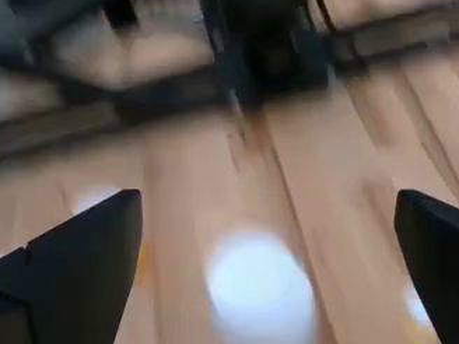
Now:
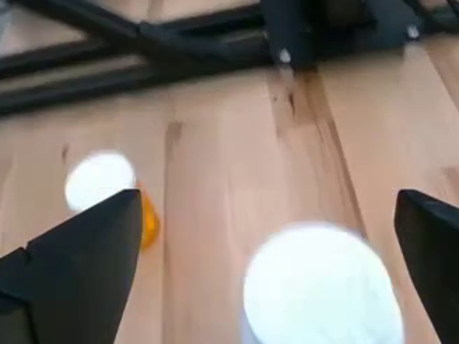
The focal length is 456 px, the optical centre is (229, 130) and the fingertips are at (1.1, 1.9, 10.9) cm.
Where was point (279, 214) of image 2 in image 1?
[238, 228]
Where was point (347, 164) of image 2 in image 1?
[288, 186]
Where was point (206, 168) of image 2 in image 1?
[179, 195]
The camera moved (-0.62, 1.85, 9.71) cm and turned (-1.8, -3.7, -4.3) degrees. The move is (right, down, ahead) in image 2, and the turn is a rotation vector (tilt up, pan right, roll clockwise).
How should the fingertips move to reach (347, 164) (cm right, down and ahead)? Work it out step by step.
Same point in image 1: (288, 186)
Lens distortion: small
With the camera's turn undone = (288, 186) rotated by (1.8, 3.7, 4.3) degrees = (314, 177)
Disparity in x = 314 - 347 = -33 px
Pixels from centre = 314 - 229 = 85 px
Depth = (focal length * move right - pixels from centre * move ahead) / disparity = (456 * (-0.62) - 85 * 9.71) / (-33) = (-282.72 - 825.35) / (-33) = -1108.07 / (-33) = 33.6 cm
Right of the camera = (x - centre x) * depth / focal length = (347 - 229) * 33.6 / 456 = 8.7 cm
Down from the camera = (y - centre y) * depth / focal length = (164 - 130) * 33.6 / 456 = 2.5 cm
From the fingertips = (right, down, depth) - fingertips = (8.7, 2.5, 33.6) - (1.1, 1.9, 10.9) = (7.6, 0.6, 22.7) cm
Would closing now pinch that exact spot? no
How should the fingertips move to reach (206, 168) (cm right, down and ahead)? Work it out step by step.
Same point in image 1: (179, 195)
Lens distortion: small
With the camera's turn undone = (179, 195) rotated by (1.8, 3.7, 4.3) degrees = (205, 177)
Disparity in y = 177 - 168 = 9 px, too small to triangulate
Depth ~ 35.4 cm
Right of the camera = (x - centre x) * depth / focal length = (206 - 229) * 35.4 / 456 = -1.8 cm
Down from the camera = (y - centre y) * depth / focal length = (168 - 130) * 35.4 / 456 = 3.0 cm
From the fingertips = (right, down, depth) - fingertips = (-1.8, 3.0, 35.4) - (1.1, 1.9, 10.9) = (-2.9, 1.1, 24.5) cm
Would closing now pinch that exact spot? no
